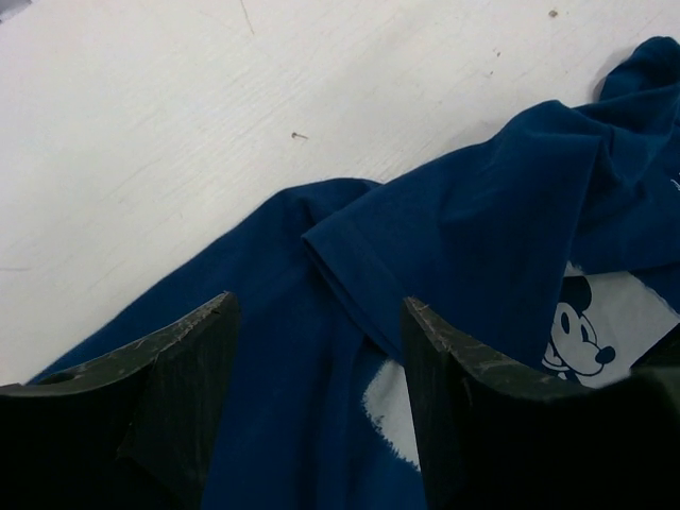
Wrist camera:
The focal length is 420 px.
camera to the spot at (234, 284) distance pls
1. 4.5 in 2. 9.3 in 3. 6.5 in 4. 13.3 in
2. 9.3 in
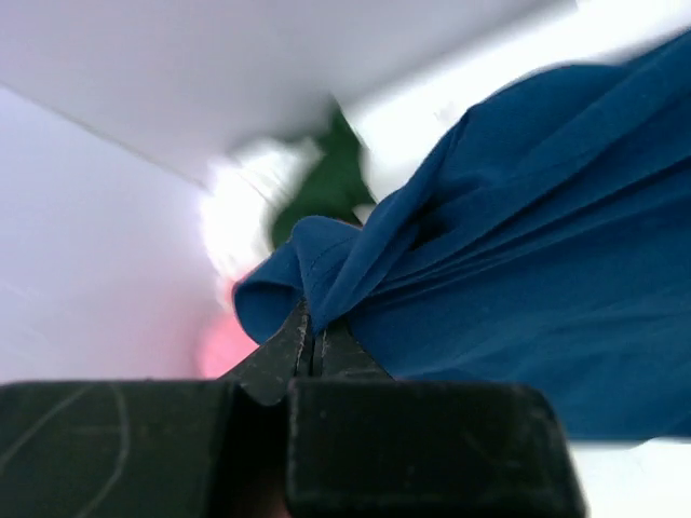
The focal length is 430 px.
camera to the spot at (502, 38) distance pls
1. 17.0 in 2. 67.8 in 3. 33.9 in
1. 17.0 in
